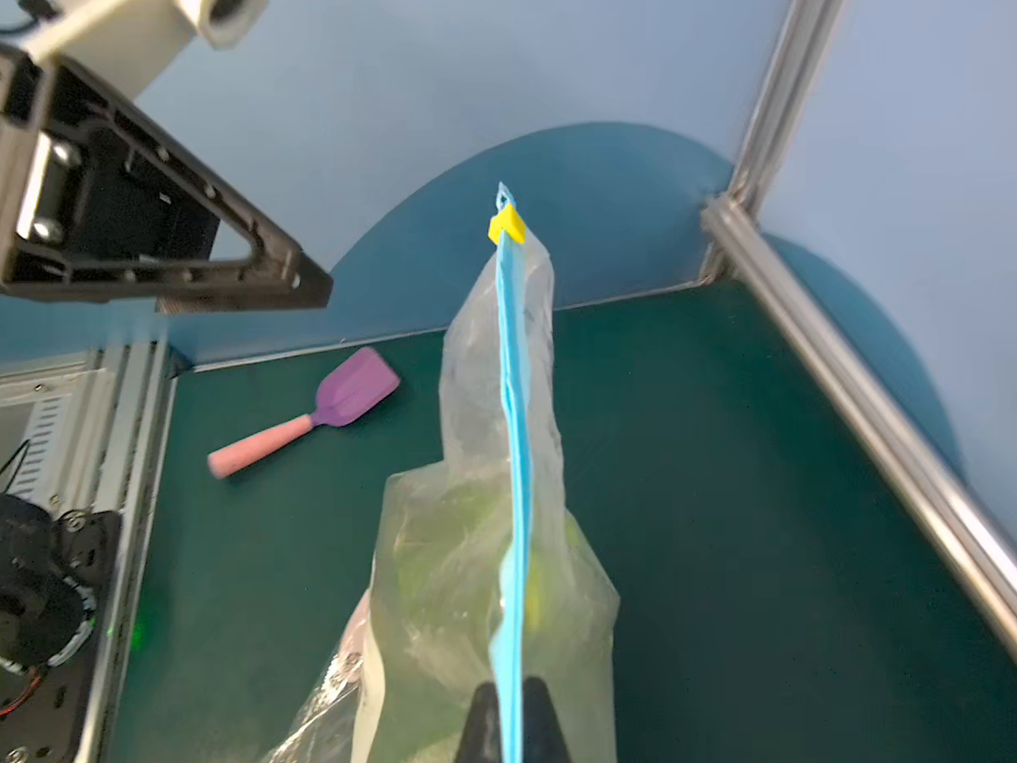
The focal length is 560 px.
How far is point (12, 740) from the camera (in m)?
0.432
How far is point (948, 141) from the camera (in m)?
0.456
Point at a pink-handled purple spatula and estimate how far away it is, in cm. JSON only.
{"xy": [362, 381], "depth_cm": 64.7}
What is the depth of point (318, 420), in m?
0.625
